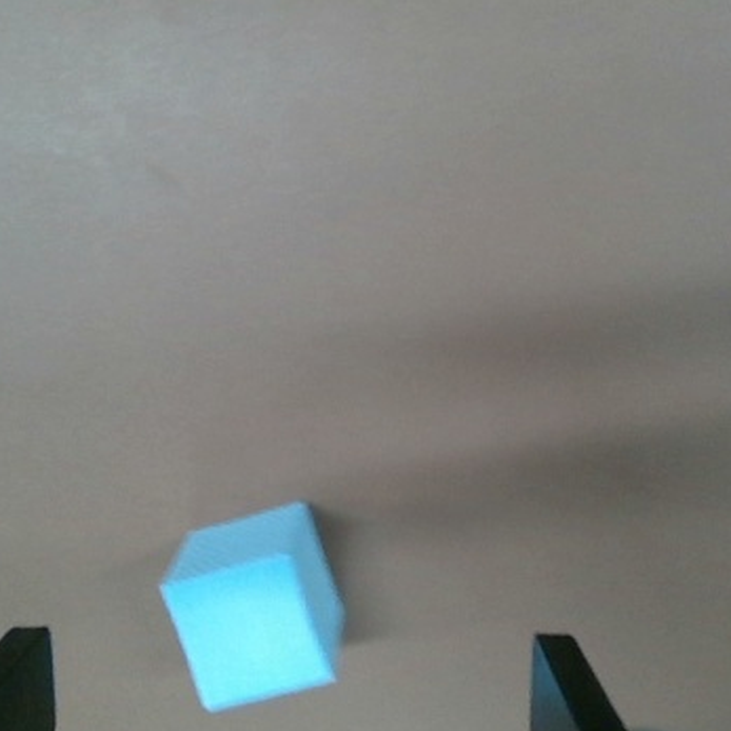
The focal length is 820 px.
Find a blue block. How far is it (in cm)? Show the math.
Location: (253, 607)
Edges: (226, 523), (283, 693)
Apparent span = sqrt((283 - 226)^2 + (693 - 523)^2) = 179 px
Actual span: about 8.2 cm
Distance = focal length * actual span / apparent span = 820 * 8.2 / 179 = 37.6 cm
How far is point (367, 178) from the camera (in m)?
0.364
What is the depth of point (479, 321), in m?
0.375
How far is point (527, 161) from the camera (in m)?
0.360
